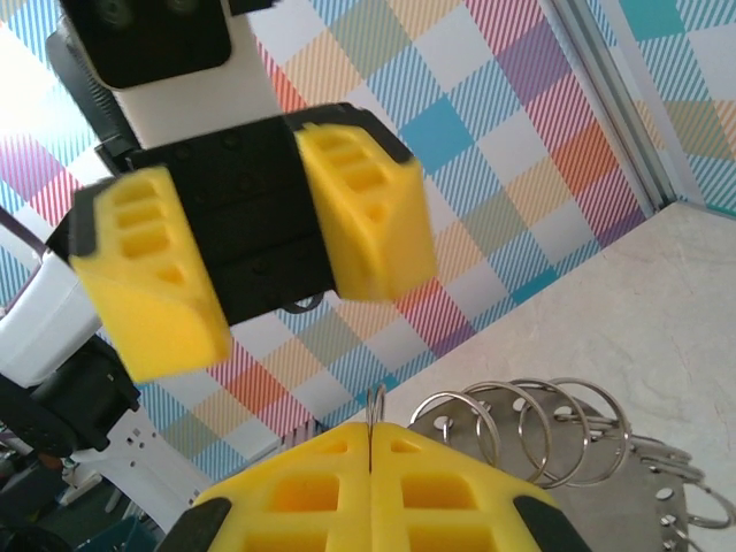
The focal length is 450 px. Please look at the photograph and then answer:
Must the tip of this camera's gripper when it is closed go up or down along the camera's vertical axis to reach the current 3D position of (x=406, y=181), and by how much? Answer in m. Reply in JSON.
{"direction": "up", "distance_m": 0.059}

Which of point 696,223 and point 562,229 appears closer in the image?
point 696,223

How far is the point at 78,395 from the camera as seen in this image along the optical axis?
1.331 ft

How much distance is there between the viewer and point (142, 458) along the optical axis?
1.497ft

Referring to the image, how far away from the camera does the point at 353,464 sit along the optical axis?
0.073 meters

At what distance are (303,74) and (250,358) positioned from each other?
0.487 meters

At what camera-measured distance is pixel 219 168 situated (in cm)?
15.1

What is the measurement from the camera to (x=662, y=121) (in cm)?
63.5

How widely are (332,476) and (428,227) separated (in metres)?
0.069

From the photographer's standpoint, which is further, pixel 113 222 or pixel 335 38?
pixel 335 38

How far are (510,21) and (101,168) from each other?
64.6 cm

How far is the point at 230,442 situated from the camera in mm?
887

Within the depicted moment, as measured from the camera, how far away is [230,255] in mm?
162

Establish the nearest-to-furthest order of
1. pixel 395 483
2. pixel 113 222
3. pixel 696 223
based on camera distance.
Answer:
pixel 395 483, pixel 113 222, pixel 696 223

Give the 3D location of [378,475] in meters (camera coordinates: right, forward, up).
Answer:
(0.003, 0.069, -0.030)

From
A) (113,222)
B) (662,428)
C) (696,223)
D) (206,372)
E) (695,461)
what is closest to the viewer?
(113,222)

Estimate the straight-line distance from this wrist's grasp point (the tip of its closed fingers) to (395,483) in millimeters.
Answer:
26

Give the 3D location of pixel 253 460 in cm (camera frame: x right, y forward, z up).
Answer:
(-21.7, 89.7, -36.5)

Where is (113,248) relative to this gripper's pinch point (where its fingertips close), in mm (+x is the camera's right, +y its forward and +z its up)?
(-58, 9, 42)

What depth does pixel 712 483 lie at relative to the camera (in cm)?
38.2

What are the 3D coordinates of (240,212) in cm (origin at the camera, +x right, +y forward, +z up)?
(-4.3, 15.8, 2.3)

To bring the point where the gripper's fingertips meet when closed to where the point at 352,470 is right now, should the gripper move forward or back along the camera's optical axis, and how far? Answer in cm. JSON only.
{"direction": "back", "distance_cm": 2.2}

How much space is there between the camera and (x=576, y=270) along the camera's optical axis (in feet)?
2.359

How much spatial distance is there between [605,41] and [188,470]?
2.584 ft

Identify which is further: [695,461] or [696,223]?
[696,223]

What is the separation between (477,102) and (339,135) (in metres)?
0.619

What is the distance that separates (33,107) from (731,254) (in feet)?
3.161
